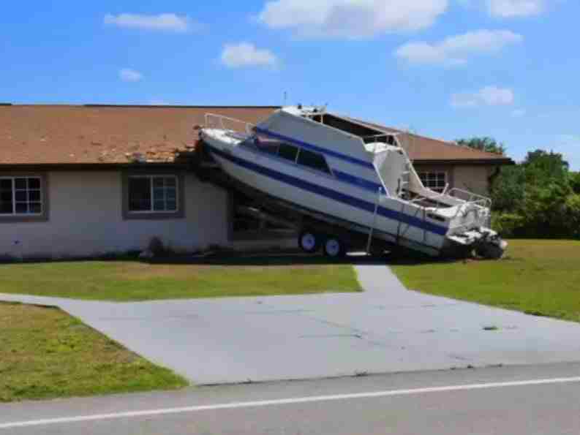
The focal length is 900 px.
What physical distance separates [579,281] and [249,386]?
35.7 feet

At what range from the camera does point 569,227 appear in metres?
35.2

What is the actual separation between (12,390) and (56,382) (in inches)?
17.7

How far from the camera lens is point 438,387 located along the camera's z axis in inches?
328

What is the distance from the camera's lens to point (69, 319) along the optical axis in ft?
40.6

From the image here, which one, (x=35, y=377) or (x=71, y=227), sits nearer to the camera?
(x=35, y=377)

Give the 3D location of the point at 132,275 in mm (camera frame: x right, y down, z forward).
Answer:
(-3447, 1277, 19548)

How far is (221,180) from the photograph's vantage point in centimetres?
2547

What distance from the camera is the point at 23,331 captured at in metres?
11.3

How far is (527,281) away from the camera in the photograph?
17.9 metres

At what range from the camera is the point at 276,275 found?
766 inches

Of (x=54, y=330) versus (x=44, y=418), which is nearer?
(x=44, y=418)

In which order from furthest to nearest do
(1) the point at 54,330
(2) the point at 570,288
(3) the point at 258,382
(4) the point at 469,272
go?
1. (4) the point at 469,272
2. (2) the point at 570,288
3. (1) the point at 54,330
4. (3) the point at 258,382

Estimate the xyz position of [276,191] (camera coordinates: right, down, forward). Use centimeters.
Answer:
(-36, -72, 2434)

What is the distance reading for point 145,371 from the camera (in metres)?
8.96

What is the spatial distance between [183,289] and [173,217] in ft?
33.0

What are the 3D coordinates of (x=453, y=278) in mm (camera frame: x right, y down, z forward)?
(3385, 1275, 18592)

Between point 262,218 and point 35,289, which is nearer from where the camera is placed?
point 35,289

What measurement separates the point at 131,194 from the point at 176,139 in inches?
106

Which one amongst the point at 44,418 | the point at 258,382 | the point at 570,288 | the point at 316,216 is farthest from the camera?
the point at 316,216

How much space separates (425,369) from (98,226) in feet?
59.3

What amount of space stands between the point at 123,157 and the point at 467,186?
11112 mm

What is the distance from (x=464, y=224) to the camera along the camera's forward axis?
76.4 ft
